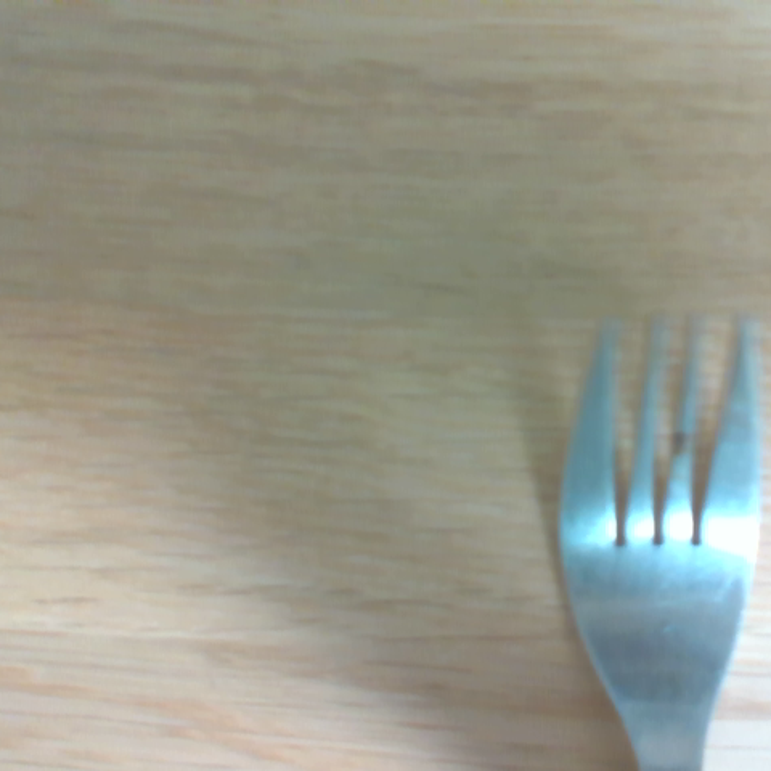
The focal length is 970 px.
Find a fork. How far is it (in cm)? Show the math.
Position in the image: (657, 579)
Opposite edges: (561, 545), (757, 545)
Size in pixels = 757 - 561 = 196 px
Actual size ≈ 3.1 cm
Depth = focal length × actual size / size in pixels = 970 × 3.1 / 196 = 15.3 cm
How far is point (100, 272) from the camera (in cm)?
15.5
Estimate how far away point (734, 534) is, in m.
0.15
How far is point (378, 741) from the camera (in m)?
0.16
